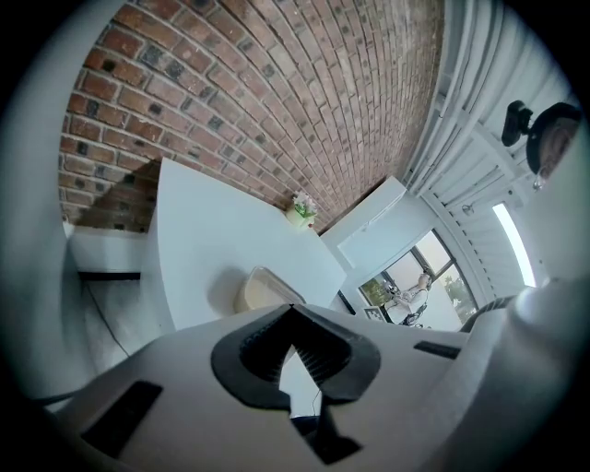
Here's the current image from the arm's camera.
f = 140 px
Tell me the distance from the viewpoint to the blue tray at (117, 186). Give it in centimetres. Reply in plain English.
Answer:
No blue tray in view, so I can't say.
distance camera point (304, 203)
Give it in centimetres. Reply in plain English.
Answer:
Somewhere near 76.8 cm.
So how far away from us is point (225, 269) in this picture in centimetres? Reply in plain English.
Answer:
25.2 cm from the camera.
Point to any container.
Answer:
(263, 290)
